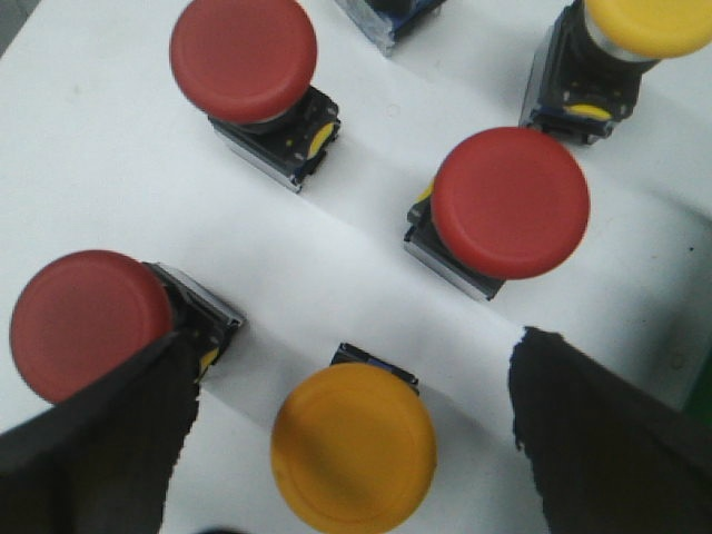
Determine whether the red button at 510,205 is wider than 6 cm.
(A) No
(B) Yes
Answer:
A
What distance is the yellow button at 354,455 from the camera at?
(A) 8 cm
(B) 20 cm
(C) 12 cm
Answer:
C
